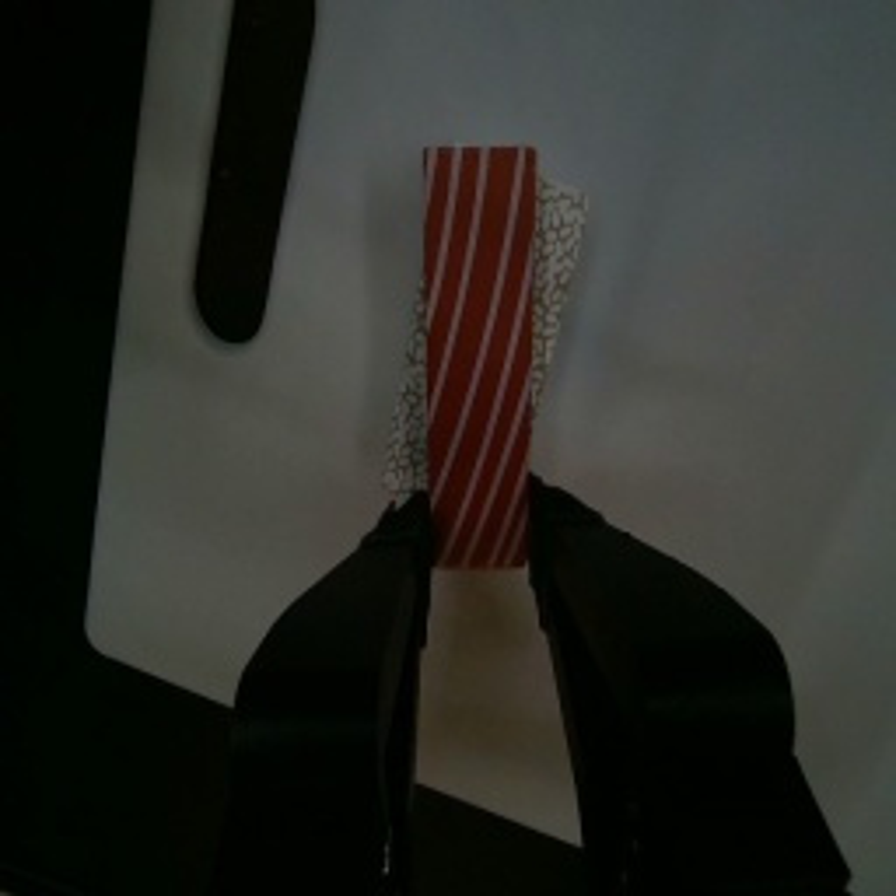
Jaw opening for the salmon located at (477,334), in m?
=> About 0.024 m
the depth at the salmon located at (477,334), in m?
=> About 0.129 m
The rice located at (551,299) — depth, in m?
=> About 0.143 m
